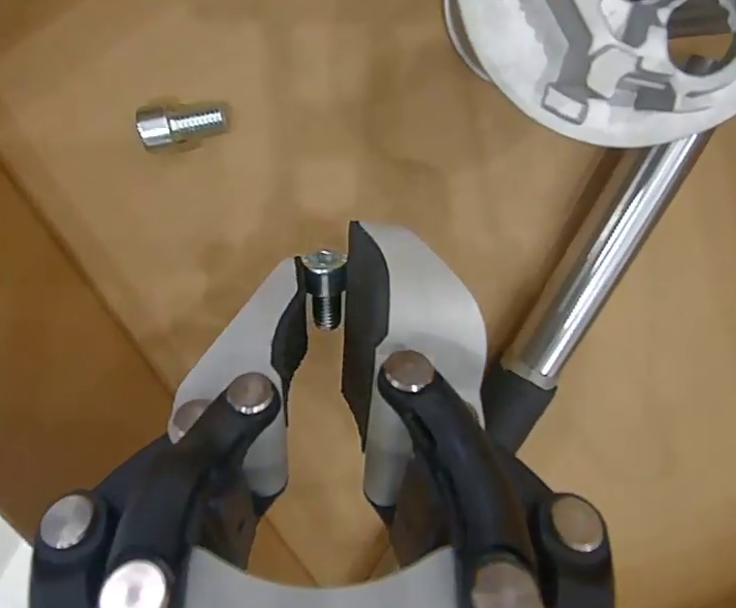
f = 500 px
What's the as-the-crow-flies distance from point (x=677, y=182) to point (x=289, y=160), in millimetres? 103 millimetres
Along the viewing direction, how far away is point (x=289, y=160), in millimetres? 135 millimetres
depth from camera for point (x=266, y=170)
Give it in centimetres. 13.6 centimetres
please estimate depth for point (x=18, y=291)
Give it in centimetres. 13.1 centimetres
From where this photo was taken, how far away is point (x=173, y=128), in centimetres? 12.0 centimetres
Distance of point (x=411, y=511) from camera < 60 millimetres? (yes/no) no
